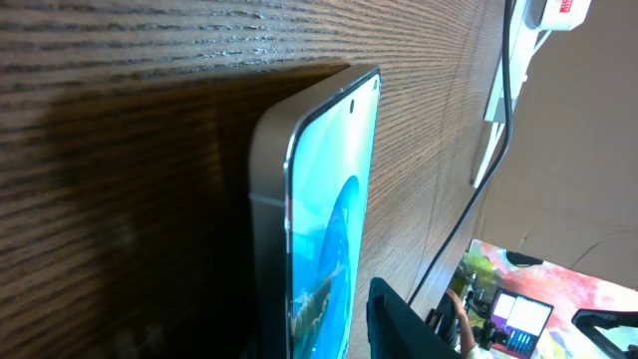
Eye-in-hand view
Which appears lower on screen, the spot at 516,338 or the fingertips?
the spot at 516,338

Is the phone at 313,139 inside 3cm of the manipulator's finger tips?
no

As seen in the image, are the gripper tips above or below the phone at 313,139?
below

